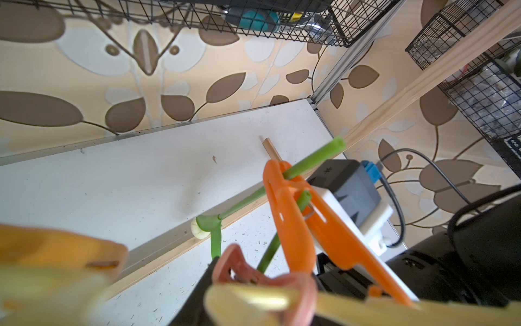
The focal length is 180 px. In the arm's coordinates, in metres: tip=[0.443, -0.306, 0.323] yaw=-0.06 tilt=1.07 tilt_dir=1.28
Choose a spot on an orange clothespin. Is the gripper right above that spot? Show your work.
Orange clothespin: pixel (284, 215)
Spot straight below the gripper: (260, 265)
Error right in the picture ≈ 0.002 m
Error up in the picture ≈ 0.017 m
Picture right, in the arm's axes = (cos(yaw), sin(yaw)) = (cos(-0.06), sin(-0.06)) = (0.998, -0.060)
Picture up, in the arm's axes = (-sin(yaw), cos(yaw)) = (0.060, 0.998)
Move = error right * picture right + error up * picture up = 0.002 * (0.998, -0.060) + 0.017 * (0.060, 0.998) = (0.003, 0.017) m
Target = tip + move = (0.443, -0.306) + (0.003, 0.017) = (0.446, -0.289) m
Length of the move = sqrt(0.003^2 + 0.017^2) = 0.017 m
Lined up (within 0.02 m)? 0.017 < 0.02, so yes
